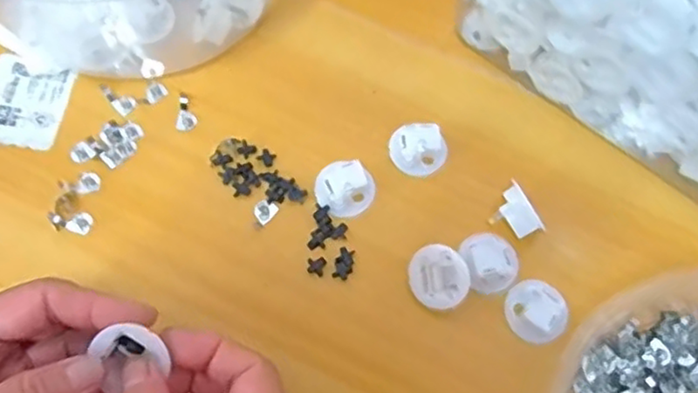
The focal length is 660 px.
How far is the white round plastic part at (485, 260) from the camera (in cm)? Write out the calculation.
Endpoints: (488, 232), (488, 294)
Actual span ≈ 3.3 cm
Apparent span = 294 - 232 = 62 px
Depth = focal length · actual span / apparent span = 660 · 3.3 / 62 = 35.1 cm
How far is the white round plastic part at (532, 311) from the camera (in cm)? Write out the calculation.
Endpoints: (504, 312), (569, 312)
Actual span ≈ 3.4 cm
Apparent span = 569 - 504 = 65 px
Depth = focal length · actual span / apparent span = 660 · 3.4 / 65 = 34.5 cm
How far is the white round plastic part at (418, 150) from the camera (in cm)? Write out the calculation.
Endpoints: (388, 148), (448, 148)
Actual span ≈ 3.4 cm
Apparent span = 448 - 388 = 60 px
Depth = focal length · actual span / apparent span = 660 · 3.4 / 60 = 37.4 cm
